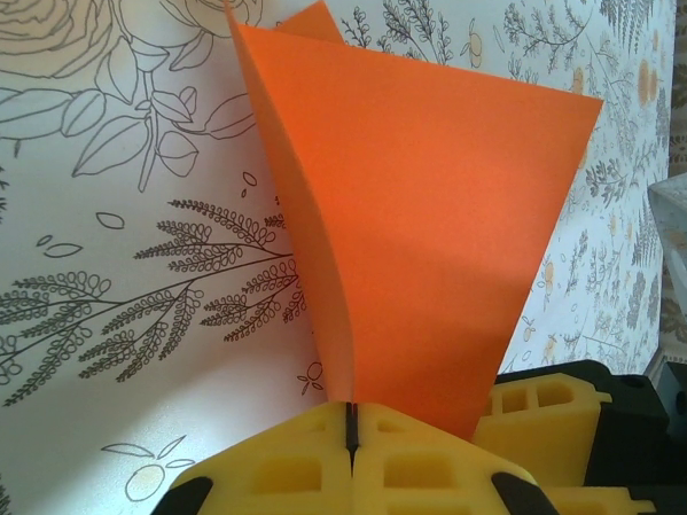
what's the gap in depth from the spot at pixel [580, 396] to the spot at pixel [621, 240]
Say it as you would aloud.
Answer: Twenty-five centimetres
camera to the spot at pixel [382, 290] distance pls
Say it as you would aloud.
Answer: Eleven centimetres
how far away is the spot at pixel [423, 255] from the camera in this shot
Say it as you would aloud.
Answer: Eleven centimetres
The spot at pixel [478, 235] — depth? Say it as you would aloud.
Answer: Eleven centimetres
For this image, determine the depth of the spot at pixel [181, 140]. Say it as you would aloud.
Answer: Ten centimetres
